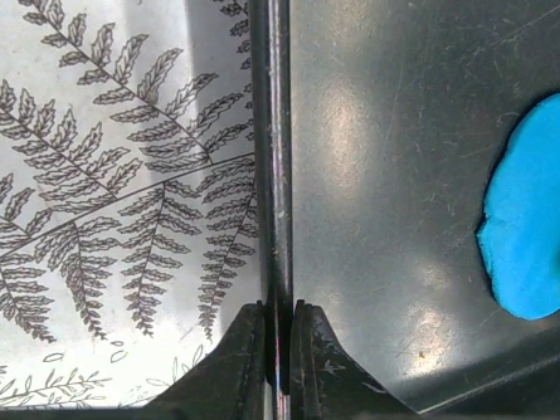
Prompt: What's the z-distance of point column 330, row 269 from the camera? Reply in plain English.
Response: Measured from the camera, point column 330, row 269 is 16.3 cm away.

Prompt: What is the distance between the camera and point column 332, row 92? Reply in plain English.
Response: From where the picture was taken, point column 332, row 92 is about 13.9 cm away.

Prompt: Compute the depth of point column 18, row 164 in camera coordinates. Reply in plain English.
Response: Along the camera's viewing axis, point column 18, row 164 is 12.0 cm out.

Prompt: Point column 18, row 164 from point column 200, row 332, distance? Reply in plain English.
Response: The real-world distance between point column 18, row 164 and point column 200, row 332 is approximately 6.8 cm.

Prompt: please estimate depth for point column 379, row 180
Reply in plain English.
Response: The distance from the camera to point column 379, row 180 is 15.6 cm.

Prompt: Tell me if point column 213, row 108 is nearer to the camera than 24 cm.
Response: Yep.

